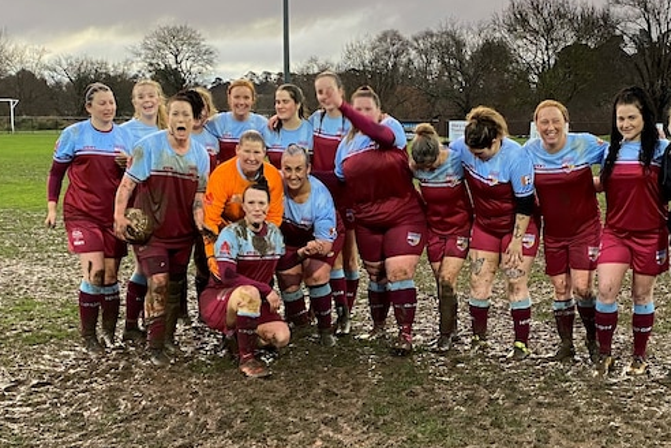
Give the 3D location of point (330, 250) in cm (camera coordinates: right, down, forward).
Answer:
(-3, 19, 609)

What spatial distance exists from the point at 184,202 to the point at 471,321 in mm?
2616

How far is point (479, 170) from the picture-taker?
591cm

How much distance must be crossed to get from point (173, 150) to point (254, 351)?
57.5 inches

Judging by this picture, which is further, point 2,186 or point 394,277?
point 2,186

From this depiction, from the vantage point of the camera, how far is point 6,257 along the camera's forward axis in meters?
10.8

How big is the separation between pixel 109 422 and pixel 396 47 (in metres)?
62.5

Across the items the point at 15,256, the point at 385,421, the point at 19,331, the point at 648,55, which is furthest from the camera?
the point at 648,55

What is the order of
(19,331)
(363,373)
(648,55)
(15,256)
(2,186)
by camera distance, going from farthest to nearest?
(648,55) → (2,186) → (15,256) → (19,331) → (363,373)

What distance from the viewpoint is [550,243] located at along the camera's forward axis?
19.1 ft

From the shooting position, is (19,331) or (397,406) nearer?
(397,406)

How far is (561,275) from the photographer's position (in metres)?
5.81

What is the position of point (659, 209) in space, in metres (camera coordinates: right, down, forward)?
(2.04, -0.09, 5.29)

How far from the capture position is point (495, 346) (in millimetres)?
6461

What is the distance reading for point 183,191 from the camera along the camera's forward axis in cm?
600

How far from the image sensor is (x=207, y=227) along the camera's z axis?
5.85 m

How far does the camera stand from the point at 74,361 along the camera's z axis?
246 inches

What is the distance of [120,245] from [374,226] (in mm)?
1860

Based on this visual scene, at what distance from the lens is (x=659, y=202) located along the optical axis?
5293 millimetres

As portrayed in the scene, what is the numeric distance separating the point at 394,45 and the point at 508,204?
6121 cm

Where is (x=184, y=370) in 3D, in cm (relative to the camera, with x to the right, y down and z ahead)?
(-102, 100, 593)

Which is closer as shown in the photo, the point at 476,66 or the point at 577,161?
the point at 577,161

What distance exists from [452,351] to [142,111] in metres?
2.90
